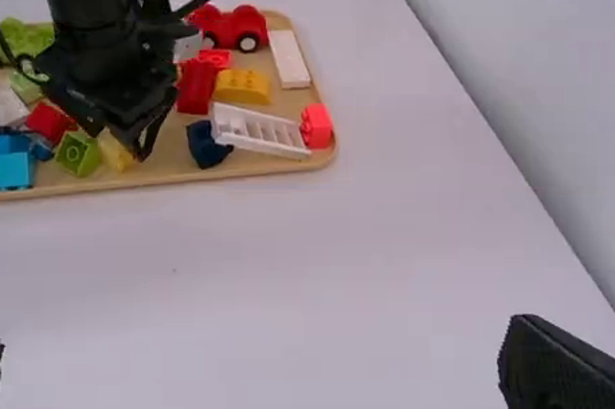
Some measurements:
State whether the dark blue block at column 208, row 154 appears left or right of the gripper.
left
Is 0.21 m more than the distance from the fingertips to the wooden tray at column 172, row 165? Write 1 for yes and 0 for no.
0
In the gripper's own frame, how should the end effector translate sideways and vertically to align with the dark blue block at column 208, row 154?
left by 0.040 m, down by 0.139 m
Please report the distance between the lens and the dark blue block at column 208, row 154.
about 0.487 m
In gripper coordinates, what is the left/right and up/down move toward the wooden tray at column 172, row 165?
left by 0.077 m, down by 0.157 m
